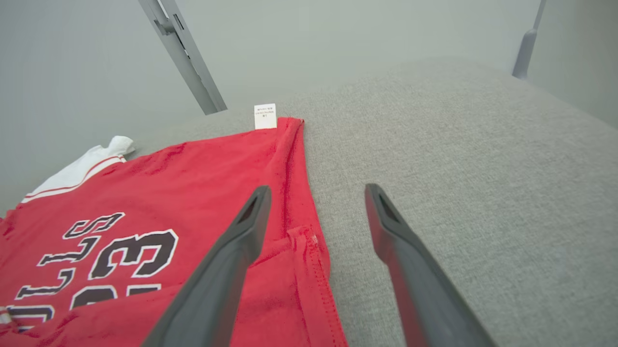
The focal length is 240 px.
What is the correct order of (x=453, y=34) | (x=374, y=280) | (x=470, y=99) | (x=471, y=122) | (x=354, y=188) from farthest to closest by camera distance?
(x=453, y=34) > (x=470, y=99) > (x=471, y=122) > (x=354, y=188) > (x=374, y=280)

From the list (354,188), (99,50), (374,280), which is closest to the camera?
(374,280)

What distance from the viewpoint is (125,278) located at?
185mm

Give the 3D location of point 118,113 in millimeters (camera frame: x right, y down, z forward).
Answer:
(-574, -178, 700)

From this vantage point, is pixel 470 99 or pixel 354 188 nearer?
pixel 354 188

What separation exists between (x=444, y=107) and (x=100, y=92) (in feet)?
2.798

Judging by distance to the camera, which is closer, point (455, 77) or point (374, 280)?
point (374, 280)

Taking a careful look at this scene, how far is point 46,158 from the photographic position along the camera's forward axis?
75.4cm

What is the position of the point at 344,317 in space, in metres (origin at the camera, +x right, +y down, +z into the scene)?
(0.022, 0.088, 0.143)

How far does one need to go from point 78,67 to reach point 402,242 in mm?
886

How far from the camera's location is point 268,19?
59.2cm

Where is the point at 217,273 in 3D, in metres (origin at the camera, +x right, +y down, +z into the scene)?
(-0.026, 0.029, 0.067)

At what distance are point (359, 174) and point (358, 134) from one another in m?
0.063

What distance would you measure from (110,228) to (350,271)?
9.29 inches

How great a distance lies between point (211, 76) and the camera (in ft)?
2.179

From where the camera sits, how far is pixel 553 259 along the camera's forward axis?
0.455 ft

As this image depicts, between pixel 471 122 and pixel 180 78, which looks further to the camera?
pixel 180 78

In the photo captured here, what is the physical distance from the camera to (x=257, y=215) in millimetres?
89

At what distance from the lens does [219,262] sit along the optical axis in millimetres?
70

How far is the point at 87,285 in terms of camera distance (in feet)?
0.617

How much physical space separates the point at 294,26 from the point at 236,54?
171mm

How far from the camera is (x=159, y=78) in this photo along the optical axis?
2.149ft

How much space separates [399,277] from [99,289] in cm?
23.2
